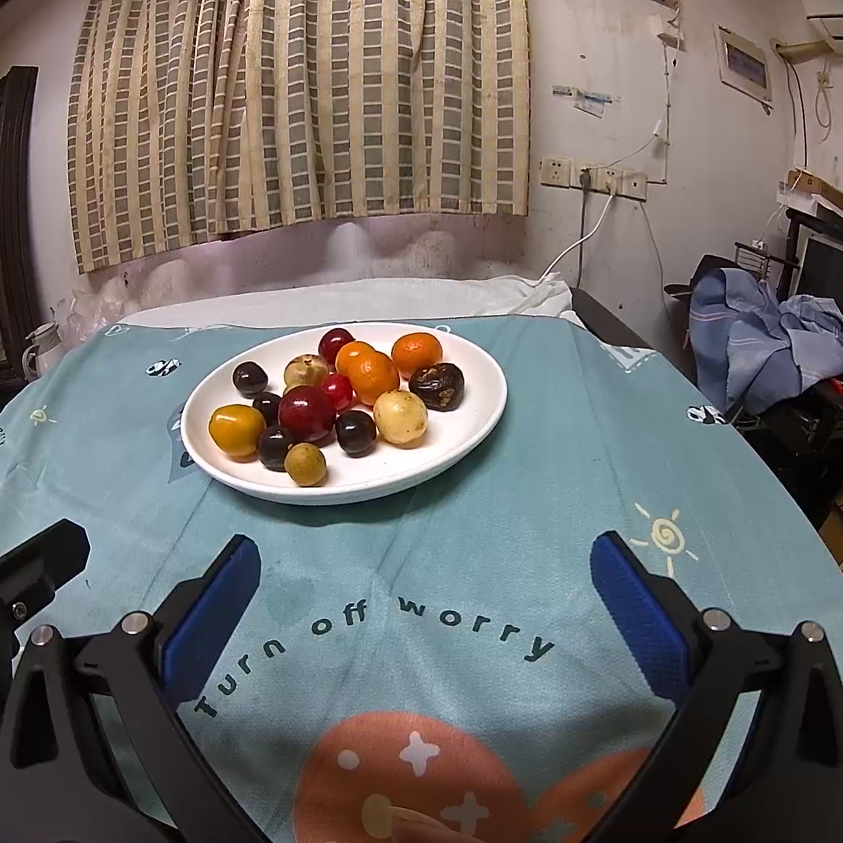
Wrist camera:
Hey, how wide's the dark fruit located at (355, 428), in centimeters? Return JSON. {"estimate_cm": 2.7}
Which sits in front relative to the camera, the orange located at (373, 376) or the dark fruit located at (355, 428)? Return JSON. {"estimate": "dark fruit"}
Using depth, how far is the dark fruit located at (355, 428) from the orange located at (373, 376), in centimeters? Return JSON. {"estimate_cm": 5.8}
